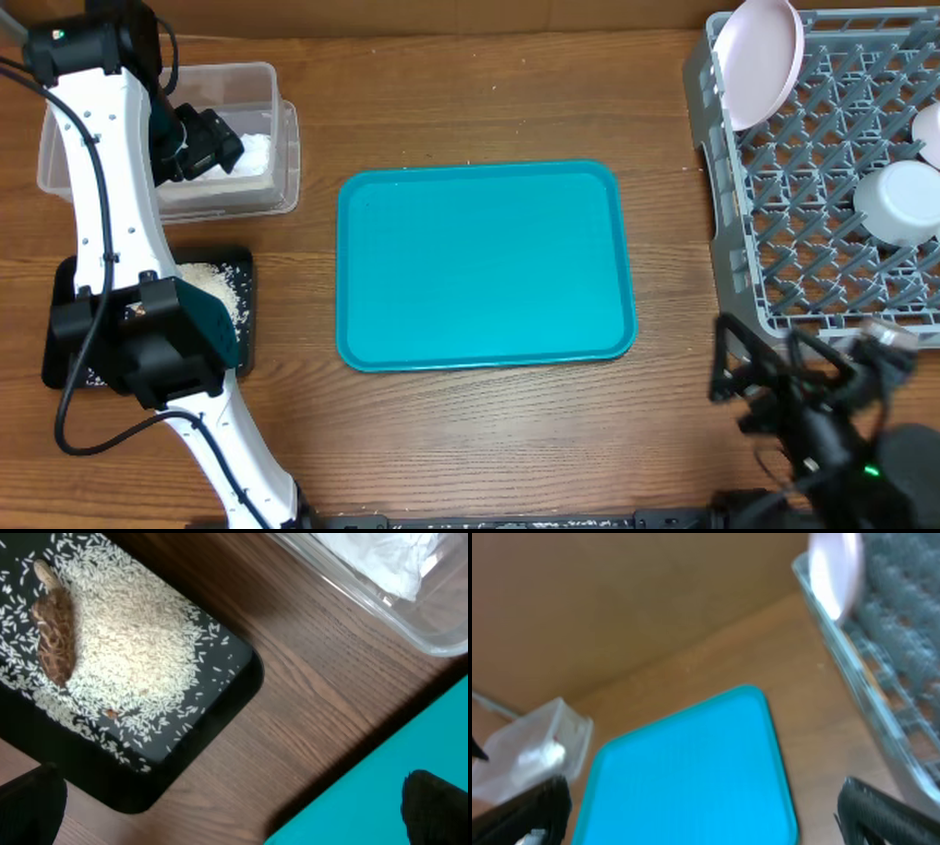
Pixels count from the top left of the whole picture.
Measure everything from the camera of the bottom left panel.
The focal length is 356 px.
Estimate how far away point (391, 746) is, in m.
0.289
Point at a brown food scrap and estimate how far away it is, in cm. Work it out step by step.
Location: (55, 630)
Endpoints: (46, 563), (64, 685)
Apparent size = sqrt((64 - 46)^2 + (685 - 563)^2) = 123 px
Physical size ≈ 9.3 cm
Distance = focal length * physical size / apparent size = 356 * 9.3 / 123 = 26.9 cm
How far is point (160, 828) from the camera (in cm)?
35.0
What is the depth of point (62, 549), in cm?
25.5
